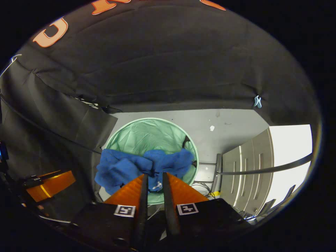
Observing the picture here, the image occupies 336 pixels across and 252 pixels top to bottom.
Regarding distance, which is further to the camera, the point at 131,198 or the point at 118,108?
the point at 118,108

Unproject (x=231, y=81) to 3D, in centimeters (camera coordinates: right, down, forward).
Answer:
(53.9, -41.1, 75.8)

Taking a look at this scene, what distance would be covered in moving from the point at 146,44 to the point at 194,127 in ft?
2.82

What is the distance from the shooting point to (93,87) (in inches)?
27.15

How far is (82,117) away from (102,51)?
0.74 meters

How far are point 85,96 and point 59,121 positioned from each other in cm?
36.5

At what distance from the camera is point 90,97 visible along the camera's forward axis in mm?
809

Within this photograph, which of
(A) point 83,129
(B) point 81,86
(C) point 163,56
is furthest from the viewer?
(A) point 83,129

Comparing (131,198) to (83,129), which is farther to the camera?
(83,129)

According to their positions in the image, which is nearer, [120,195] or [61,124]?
[120,195]

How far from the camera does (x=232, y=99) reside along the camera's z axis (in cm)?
99.8

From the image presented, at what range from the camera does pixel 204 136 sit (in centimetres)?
98.3

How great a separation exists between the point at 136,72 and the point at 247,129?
3.724 ft

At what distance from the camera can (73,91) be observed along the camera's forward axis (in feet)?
2.15

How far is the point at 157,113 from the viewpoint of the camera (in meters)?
1.17

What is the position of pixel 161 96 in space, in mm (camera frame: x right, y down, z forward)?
(-54, -299, 956)

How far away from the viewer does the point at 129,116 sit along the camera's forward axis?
1195 mm

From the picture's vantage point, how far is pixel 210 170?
815 mm

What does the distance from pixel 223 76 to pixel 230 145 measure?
0.66m

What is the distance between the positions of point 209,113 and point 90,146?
1307 mm

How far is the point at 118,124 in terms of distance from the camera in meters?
1.17

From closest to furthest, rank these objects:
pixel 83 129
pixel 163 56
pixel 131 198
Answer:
pixel 131 198, pixel 163 56, pixel 83 129

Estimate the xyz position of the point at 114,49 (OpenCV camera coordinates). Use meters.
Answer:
(-0.264, -0.484, 0.423)
